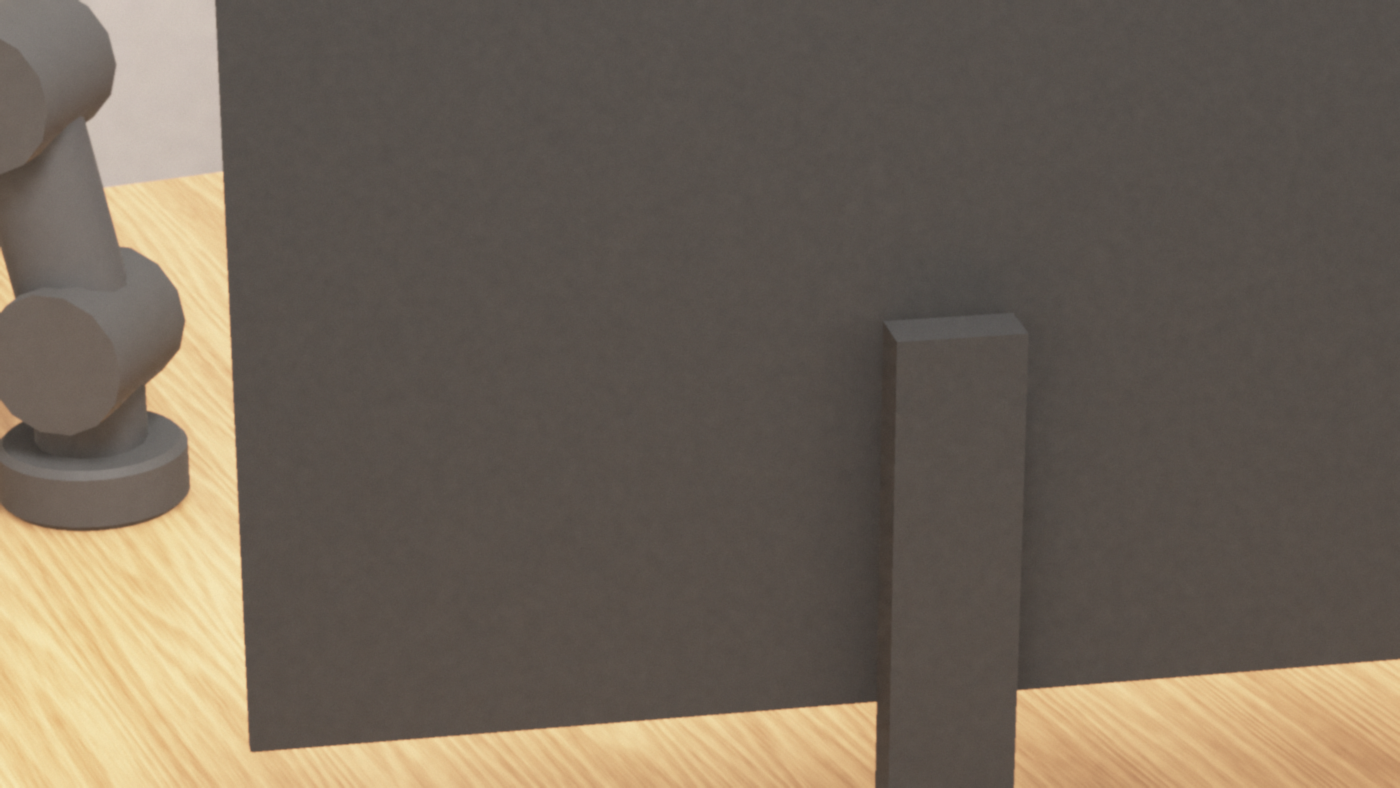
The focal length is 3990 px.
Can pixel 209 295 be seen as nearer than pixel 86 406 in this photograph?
No

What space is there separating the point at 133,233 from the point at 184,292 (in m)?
0.123

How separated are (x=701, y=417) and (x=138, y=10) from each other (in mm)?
3321

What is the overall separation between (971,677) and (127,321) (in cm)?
63.2

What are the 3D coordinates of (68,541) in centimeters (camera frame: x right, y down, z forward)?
(-33.8, 7.9, 213.3)

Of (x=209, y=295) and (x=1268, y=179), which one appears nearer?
(x=1268, y=179)

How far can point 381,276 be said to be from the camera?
1595mm

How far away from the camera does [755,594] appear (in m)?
1.675

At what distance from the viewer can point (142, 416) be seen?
216.5 centimetres

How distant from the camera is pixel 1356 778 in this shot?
1872 mm

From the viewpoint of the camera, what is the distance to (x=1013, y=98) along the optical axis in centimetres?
161.7

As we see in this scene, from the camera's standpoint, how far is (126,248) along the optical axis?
2.177 metres

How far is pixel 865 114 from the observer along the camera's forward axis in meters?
1.608

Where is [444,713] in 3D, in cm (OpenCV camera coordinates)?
(-10.7, 13.4, 166.9)

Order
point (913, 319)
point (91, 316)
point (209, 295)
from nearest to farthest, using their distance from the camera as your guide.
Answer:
point (913, 319), point (91, 316), point (209, 295)

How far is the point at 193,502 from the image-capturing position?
2.183m

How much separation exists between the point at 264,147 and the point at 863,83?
0.241 m

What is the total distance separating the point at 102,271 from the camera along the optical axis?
6.972ft

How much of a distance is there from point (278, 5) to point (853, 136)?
9.39 inches

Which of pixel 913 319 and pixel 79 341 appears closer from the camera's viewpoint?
pixel 913 319

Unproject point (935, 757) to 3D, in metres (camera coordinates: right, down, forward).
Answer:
(0.100, 0.154, 1.689)

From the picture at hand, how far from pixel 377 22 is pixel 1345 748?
2.088 feet

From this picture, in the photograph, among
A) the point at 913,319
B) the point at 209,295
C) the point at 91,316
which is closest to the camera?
the point at 913,319
